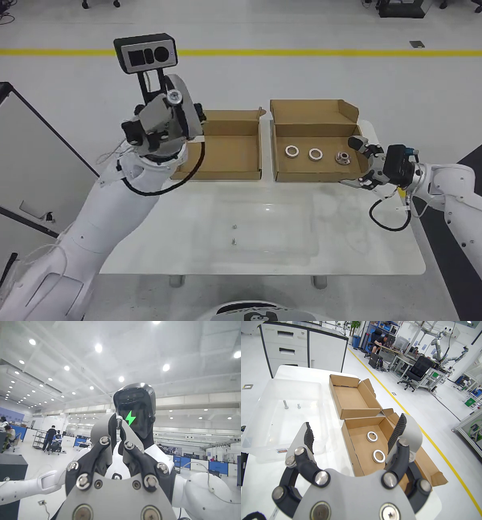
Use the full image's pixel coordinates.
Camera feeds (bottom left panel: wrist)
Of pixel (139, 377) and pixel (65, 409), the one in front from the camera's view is pixel (139, 377).
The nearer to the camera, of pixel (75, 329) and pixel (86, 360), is pixel (75, 329).
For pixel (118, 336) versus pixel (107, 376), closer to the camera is pixel (118, 336).
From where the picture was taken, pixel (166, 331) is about 2.78 metres away.
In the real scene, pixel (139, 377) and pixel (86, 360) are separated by 2.76 metres, point to point.
